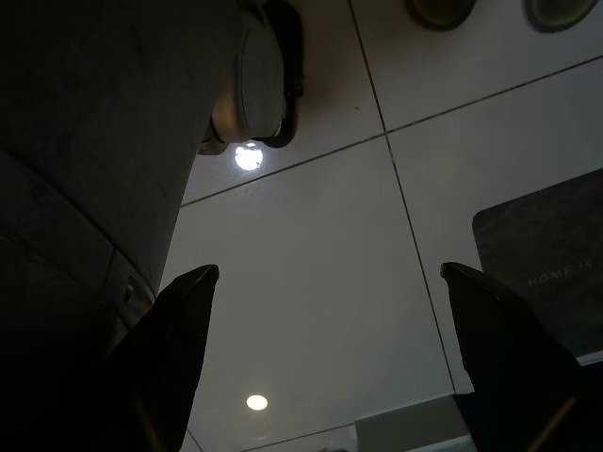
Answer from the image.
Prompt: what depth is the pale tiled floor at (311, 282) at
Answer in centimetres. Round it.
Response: Around 63 centimetres.

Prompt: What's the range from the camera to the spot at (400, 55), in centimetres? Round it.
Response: Around 51 centimetres.

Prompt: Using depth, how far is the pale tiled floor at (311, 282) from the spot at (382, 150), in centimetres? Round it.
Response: Around 24 centimetres.

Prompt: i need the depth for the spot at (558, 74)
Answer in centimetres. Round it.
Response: Around 50 centimetres.

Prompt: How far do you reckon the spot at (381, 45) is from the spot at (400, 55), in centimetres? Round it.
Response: Around 3 centimetres.

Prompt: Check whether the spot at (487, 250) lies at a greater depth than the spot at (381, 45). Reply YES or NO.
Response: YES.

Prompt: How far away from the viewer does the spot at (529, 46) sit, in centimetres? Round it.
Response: Around 49 centimetres.

